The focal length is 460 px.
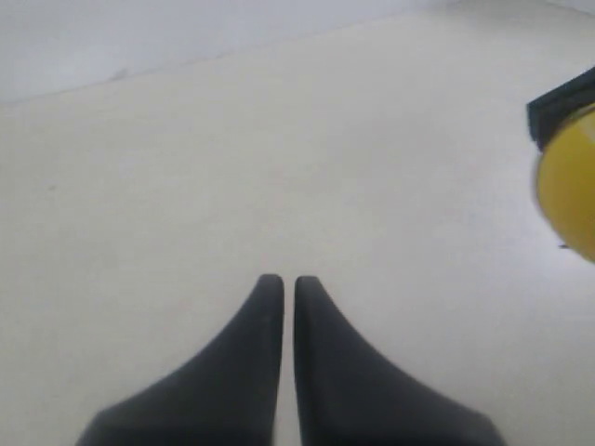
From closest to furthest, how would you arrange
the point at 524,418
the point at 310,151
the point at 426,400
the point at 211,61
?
the point at 426,400 < the point at 524,418 < the point at 310,151 < the point at 211,61

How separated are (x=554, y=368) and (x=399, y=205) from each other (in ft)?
0.482

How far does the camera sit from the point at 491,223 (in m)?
0.346

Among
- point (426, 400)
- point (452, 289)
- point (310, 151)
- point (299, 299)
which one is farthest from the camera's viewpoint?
point (310, 151)

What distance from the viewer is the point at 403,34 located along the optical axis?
2.223 feet

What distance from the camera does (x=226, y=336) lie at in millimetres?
84

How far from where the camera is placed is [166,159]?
375 mm

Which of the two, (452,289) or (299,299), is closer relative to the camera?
(299,299)

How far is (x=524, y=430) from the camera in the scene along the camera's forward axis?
8.66 inches

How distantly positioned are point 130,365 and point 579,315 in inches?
10.26

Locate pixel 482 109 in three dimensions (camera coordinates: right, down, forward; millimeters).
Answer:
(203, -101, 501)

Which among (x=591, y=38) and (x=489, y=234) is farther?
(x=591, y=38)

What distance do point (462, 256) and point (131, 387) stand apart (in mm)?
219

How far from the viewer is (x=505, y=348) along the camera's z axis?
10.12 inches

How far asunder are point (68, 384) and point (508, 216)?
12.28 inches

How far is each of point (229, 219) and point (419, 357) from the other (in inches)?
6.03

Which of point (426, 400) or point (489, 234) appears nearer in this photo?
point (426, 400)

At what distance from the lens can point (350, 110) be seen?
472mm

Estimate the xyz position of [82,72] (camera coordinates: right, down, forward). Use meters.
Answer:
(-0.212, -0.129, 0.459)

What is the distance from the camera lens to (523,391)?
0.237 metres

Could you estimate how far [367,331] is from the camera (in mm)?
257

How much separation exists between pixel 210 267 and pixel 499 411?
0.576 ft

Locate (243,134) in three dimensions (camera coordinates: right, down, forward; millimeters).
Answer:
(-48, -62, 416)
